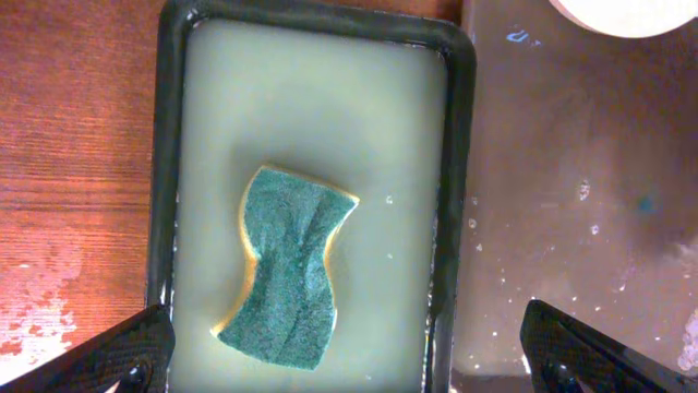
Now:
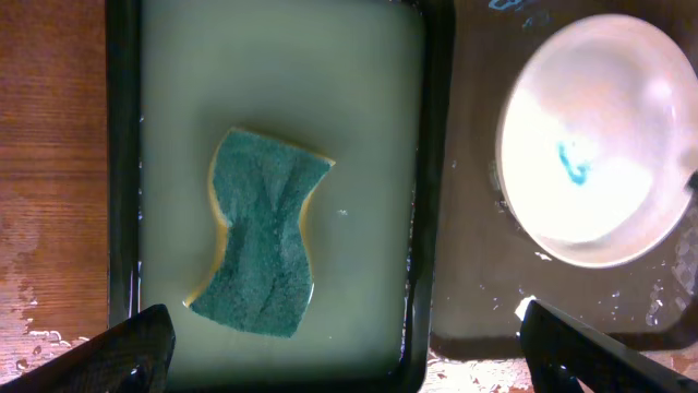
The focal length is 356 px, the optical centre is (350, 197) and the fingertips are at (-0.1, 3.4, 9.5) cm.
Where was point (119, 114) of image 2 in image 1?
[162, 150]
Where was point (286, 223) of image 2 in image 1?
[311, 256]
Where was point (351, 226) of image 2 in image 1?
[374, 261]
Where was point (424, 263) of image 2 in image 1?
[446, 298]
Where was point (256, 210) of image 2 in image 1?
[284, 244]
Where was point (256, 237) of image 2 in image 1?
[283, 270]
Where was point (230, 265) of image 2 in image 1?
[258, 297]
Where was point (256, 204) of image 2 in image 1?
[284, 238]
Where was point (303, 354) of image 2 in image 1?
[324, 386]
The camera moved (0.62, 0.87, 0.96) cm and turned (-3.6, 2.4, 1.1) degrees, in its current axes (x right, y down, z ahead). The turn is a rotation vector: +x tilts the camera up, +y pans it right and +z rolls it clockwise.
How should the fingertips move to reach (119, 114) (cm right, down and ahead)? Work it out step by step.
In image 1: (162, 150)
Lens distortion: small, but the point shifts too little to triangulate reliably
Estimated depth ~ 20.4 cm
Right of the camera ~ -13.4 cm
Down from the camera ~ -4.8 cm
Offset = (right, down, depth) - fingertips = (-13.4, -4.8, 20.4) - (-0.1, 3.4, 9.5) = (-13.3, -8.2, 10.9) cm
Would the fingertips close on that exact spot? no
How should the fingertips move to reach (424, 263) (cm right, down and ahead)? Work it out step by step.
In image 1: (446, 298)
Lens distortion: small
Corrected for the turn = (446, 298) rotated by (3.6, -2.4, -1.1) degrees = (430, 272)
Disparity in y = 272 - 263 = 9 px, too small to triangulate
Estimated depth ~ 25.2 cm
Right of the camera = (x - centre x) * depth / focal length = (424 - 350) * 25.2 / 356 = 5.2 cm
Down from the camera = (y - centre y) * depth / focal length = (263 - 197) * 25.2 / 356 = 4.7 cm
Offset = (right, down, depth) - fingertips = (5.2, 4.7, 25.2) - (-0.1, 3.4, 9.5) = (5.3, 1.3, 15.7) cm
Would the fingertips close on that exact spot? no
